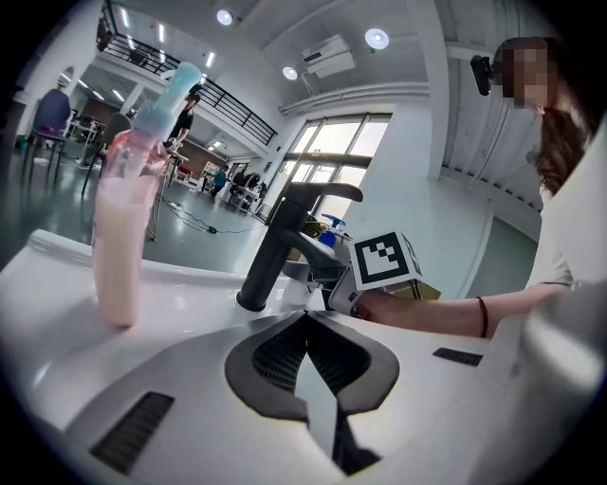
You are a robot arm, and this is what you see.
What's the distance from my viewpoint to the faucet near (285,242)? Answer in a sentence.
It's roughly 0.5ft from the lens.
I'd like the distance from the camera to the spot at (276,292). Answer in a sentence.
It's roughly 0.8ft from the lens.
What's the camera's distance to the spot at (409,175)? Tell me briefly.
Somewhere near 6.9ft.
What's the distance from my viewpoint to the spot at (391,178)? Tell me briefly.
Approximately 7.5ft.
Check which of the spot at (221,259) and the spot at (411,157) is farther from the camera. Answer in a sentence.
The spot at (411,157) is more distant.
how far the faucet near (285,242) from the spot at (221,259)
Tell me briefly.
4.2ft or so.
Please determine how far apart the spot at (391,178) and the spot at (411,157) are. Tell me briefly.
Best guess: 2.0ft.
